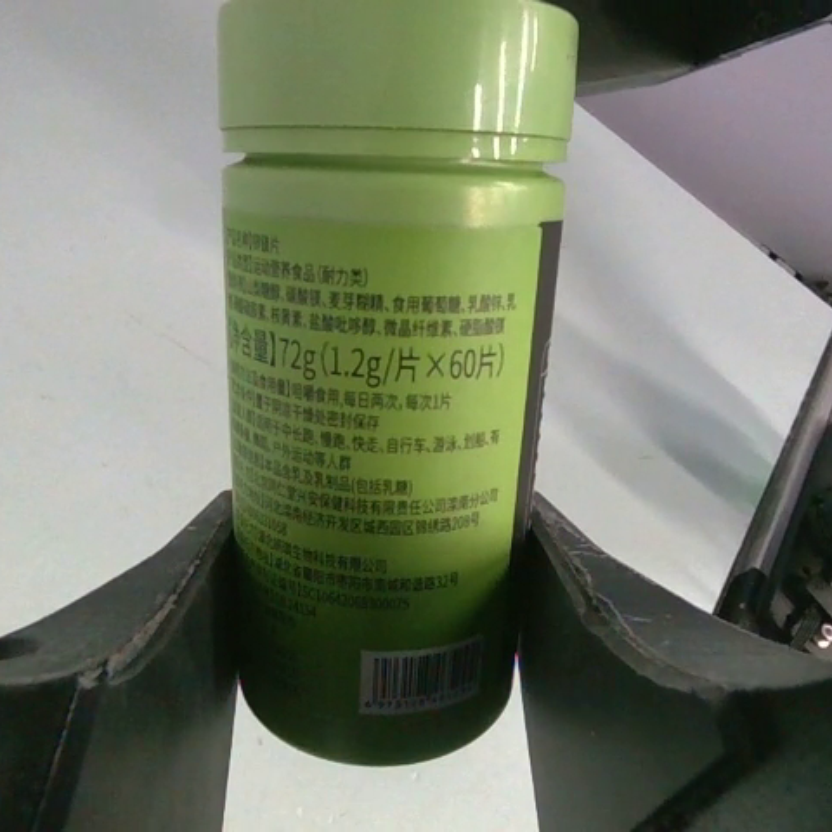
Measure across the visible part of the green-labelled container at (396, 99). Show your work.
True size ≈ 4.4 cm
Opposite edges: (229, 382), (541, 382)
Size in pixels = 541 − 229 = 312 px
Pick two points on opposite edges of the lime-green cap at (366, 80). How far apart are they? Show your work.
True size ≈ 4.5 cm
Opposite edges: (219, 80), (574, 80)
Size in pixels = 574 − 219 = 355 px
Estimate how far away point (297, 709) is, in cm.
11.0
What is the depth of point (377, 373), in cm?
9.3
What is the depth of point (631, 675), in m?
0.075
